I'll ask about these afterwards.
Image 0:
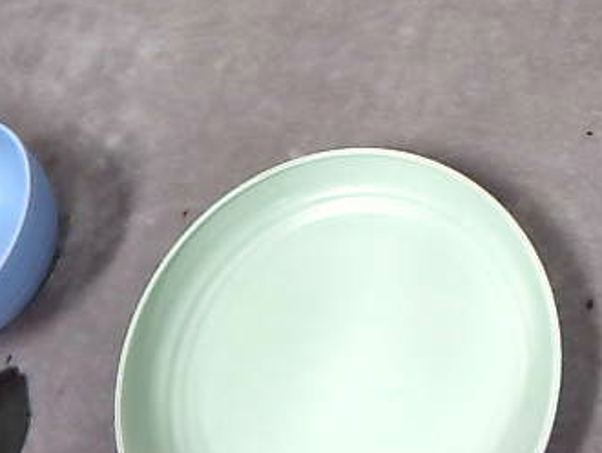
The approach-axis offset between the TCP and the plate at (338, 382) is 20.1 cm.
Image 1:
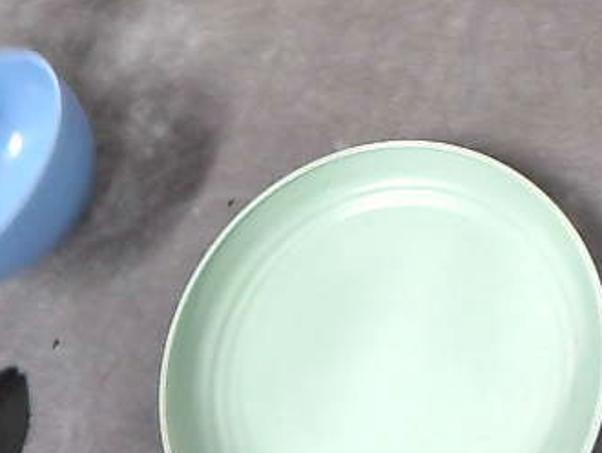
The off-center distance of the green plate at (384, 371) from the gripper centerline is 2.3 cm right.
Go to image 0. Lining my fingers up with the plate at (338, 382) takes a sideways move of 0.3 cm right.
